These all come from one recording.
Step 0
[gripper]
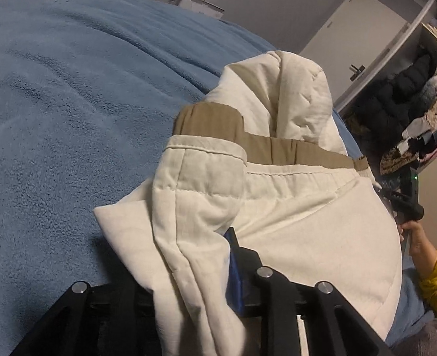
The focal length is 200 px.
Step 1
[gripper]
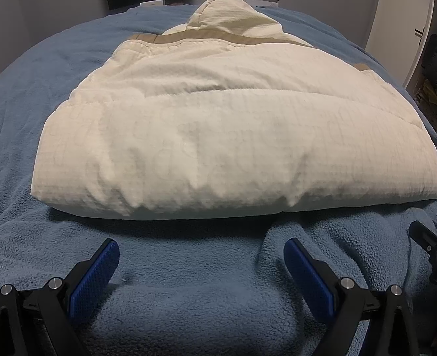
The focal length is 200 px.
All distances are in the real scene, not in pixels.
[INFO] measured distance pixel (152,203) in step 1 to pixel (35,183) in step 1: 13.5cm
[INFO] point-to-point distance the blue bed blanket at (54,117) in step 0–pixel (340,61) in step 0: 258.3cm
